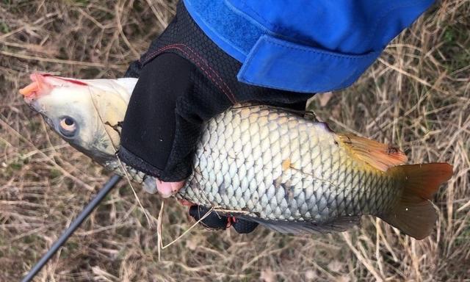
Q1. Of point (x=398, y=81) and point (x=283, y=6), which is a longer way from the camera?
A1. point (x=398, y=81)

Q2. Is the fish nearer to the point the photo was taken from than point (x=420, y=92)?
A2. Yes

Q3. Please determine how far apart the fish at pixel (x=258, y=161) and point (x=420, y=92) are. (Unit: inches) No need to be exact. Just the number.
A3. 13

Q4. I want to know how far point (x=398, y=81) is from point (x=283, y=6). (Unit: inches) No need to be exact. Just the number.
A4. 15

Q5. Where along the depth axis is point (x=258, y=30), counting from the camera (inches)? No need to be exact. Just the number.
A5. 23

